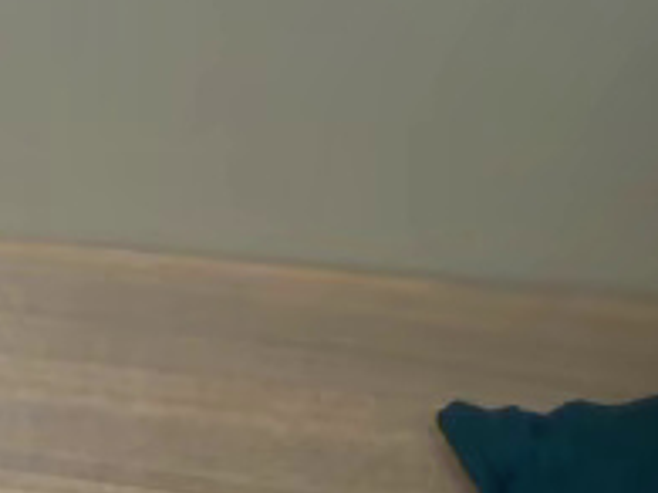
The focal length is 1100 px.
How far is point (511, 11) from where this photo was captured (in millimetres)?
572

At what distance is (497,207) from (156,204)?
194 millimetres

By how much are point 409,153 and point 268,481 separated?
9.18 inches

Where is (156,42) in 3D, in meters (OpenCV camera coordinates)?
(-0.094, -0.111, 0.597)

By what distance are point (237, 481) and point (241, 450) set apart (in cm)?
2.0

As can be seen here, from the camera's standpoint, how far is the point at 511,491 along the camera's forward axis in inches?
16.79

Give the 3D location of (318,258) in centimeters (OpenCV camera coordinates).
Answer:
(-0.7, 0.7, 63.9)

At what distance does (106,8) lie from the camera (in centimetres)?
59.2

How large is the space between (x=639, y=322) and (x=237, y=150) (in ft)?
0.774

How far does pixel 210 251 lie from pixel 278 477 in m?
0.229

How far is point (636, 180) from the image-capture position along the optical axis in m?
0.601

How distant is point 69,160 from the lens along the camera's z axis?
24.79 inches

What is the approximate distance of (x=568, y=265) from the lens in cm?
62.4

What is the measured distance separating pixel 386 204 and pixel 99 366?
194 mm

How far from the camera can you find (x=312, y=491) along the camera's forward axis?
433mm

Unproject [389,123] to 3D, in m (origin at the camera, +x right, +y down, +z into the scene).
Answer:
(0.032, -0.066, 0.602)

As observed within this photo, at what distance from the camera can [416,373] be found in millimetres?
525

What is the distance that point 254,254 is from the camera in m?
0.641
